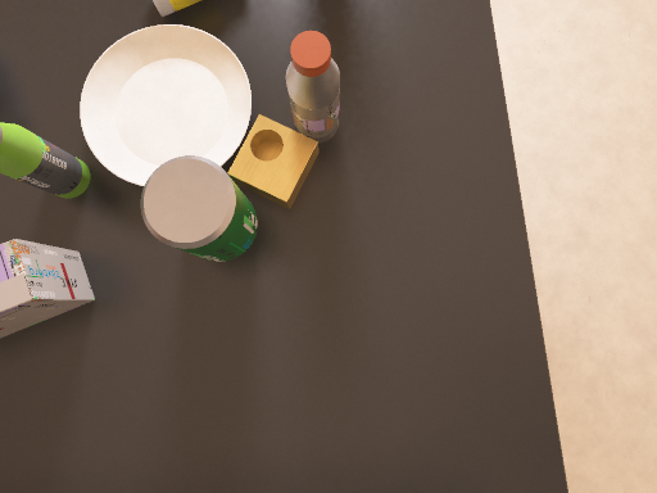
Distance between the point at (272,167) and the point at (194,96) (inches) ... 4.9
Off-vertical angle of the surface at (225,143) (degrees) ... 60
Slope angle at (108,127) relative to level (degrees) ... 29
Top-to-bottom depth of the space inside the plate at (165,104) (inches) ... 0.7
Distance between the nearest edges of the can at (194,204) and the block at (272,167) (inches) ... 0.3
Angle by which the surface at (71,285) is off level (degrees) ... 90
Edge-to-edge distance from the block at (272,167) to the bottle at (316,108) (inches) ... 0.2
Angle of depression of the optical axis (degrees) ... 83
